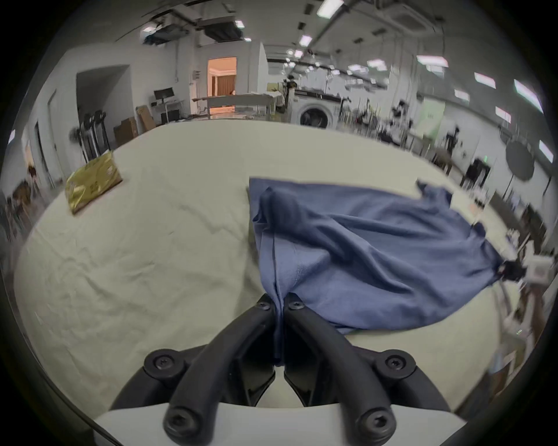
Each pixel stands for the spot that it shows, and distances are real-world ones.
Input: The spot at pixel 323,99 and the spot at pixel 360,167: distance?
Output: 68.2 inches
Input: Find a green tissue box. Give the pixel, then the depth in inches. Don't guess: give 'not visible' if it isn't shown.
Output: not visible
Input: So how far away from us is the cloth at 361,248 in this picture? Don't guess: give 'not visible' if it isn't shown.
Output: 5.8 inches
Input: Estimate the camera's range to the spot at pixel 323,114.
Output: 67.6 inches
